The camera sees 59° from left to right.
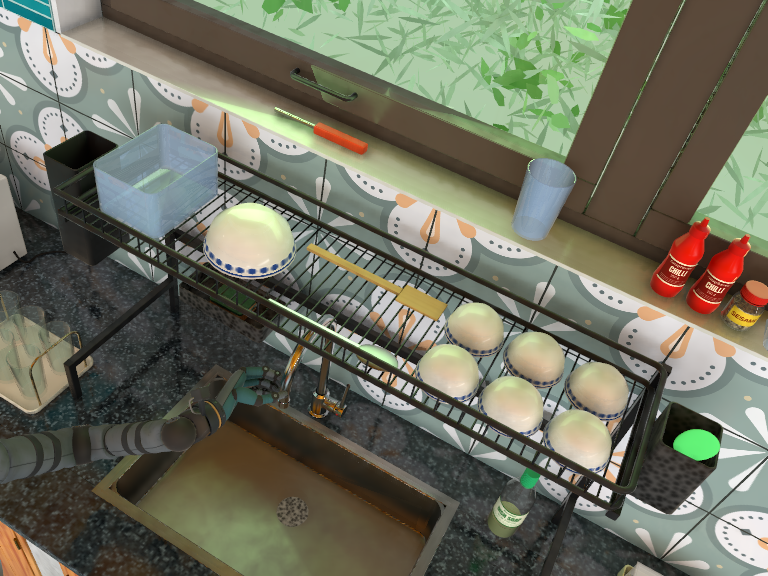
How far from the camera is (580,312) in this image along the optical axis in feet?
4.262

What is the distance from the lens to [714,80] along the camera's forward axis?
3.529 ft

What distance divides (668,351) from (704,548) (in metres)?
0.556

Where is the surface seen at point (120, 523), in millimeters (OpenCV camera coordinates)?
(-559, 500, 1455)

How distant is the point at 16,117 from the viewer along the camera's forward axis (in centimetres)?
180.6

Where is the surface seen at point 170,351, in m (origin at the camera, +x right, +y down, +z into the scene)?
(-0.558, 0.166, 1.790)

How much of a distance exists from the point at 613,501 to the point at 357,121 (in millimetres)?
886

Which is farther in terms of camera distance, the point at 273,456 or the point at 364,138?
the point at 273,456

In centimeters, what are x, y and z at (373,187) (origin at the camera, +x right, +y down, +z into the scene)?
(-2.1, -20.0, 136.3)

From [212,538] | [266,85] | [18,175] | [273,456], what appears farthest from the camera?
[18,175]

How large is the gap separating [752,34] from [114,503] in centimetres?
148.0

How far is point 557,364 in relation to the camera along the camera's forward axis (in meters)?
1.201

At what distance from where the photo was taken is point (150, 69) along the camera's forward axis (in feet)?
4.895

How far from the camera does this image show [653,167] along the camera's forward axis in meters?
1.203

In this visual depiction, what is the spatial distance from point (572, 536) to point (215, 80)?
132.1 cm

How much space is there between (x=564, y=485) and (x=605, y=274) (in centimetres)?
39.9

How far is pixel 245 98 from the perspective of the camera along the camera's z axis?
147.3 centimetres

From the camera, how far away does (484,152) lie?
1.337 m

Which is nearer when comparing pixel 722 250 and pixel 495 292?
pixel 722 250

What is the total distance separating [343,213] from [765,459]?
0.933 m

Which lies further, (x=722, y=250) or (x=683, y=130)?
(x=722, y=250)

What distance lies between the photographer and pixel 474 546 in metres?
1.549

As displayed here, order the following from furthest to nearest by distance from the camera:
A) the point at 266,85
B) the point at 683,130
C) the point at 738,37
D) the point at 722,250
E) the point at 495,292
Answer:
the point at 266,85, the point at 495,292, the point at 722,250, the point at 683,130, the point at 738,37
